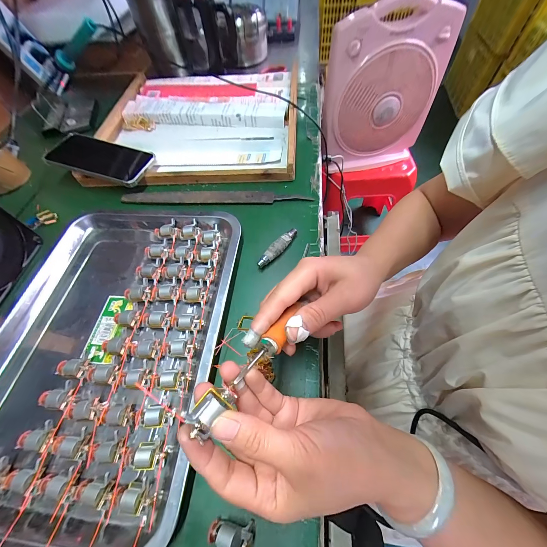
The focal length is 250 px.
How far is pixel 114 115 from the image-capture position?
52.3 cm

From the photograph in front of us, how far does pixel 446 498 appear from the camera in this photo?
0.15 meters

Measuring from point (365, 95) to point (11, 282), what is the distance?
0.86 meters

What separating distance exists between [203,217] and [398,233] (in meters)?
0.25

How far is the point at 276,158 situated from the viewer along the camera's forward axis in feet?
1.41

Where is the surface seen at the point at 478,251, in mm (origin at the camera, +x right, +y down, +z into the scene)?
(169, -18, 201)

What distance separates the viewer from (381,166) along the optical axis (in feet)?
2.80

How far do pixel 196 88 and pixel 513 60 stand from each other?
5.548 feet

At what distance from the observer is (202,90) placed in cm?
53.5

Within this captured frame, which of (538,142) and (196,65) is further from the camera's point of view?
(196,65)

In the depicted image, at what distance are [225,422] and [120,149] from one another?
478mm

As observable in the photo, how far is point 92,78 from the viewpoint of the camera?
0.63 metres

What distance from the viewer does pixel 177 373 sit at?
0.25 meters

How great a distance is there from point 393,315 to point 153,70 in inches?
33.20

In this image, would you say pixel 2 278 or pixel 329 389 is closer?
pixel 329 389

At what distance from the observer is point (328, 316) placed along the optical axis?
7.35 inches

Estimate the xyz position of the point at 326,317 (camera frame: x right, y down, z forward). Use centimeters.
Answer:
(4.0, 3.3, 18.7)

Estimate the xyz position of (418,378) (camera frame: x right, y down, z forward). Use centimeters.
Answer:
(18.1, 13.1, 30.5)

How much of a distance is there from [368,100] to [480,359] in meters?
0.75

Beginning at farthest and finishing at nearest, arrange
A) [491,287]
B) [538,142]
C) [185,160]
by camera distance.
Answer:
1. [185,160]
2. [491,287]
3. [538,142]

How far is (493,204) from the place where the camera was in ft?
0.65

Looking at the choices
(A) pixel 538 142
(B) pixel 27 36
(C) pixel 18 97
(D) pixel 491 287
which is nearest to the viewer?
(A) pixel 538 142
